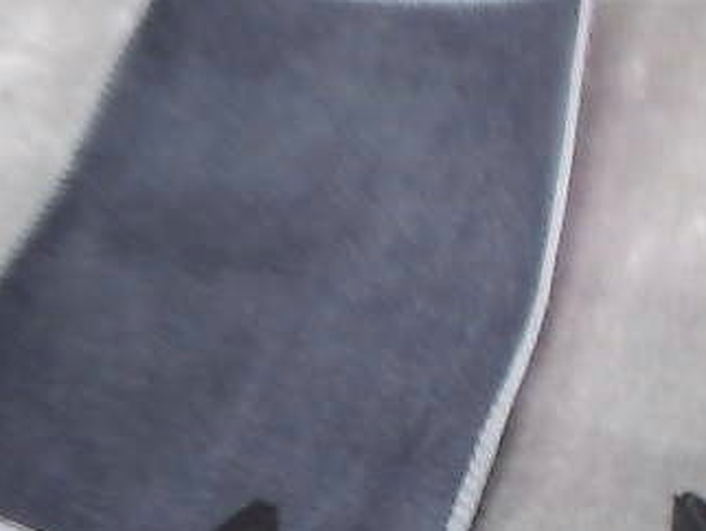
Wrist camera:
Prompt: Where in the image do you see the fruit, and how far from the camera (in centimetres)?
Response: No fruit in view, so I can't say.

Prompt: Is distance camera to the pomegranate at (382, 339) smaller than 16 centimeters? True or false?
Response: I don't see any pomegranate in this image.

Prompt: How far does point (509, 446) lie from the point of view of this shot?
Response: Point (509, 446) lies at roughly 29.1 centimeters from the camera.

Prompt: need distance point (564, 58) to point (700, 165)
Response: The segment joining point (564, 58) and point (700, 165) has a length of 7.2 centimeters.

